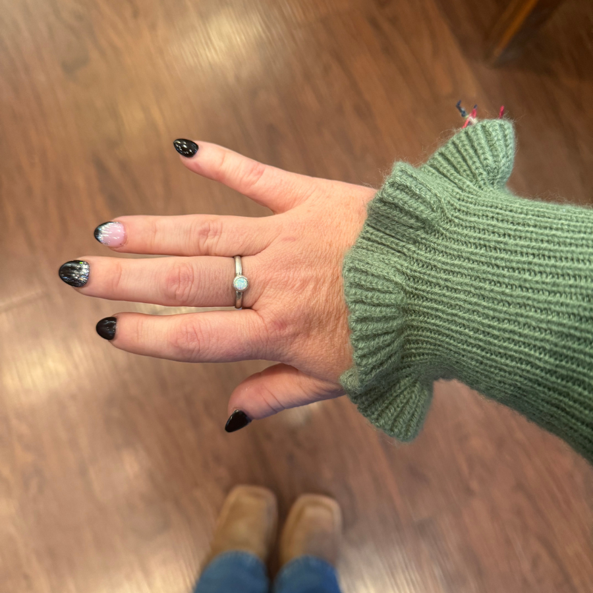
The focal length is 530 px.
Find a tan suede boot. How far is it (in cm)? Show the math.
Pixel: (246, 522)
Endpoints: (207, 563), (267, 488)
Span in the image = √((267 − 207)² + (563 − 488)²) = 96 px
True span ≈ 14.0 cm
Distance = focal length × true span ÷ span in the image = 530 × 14.0 ÷ 96 = 77.3 cm
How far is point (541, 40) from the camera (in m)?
0.867
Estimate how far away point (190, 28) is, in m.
0.836
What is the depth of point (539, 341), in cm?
46.2
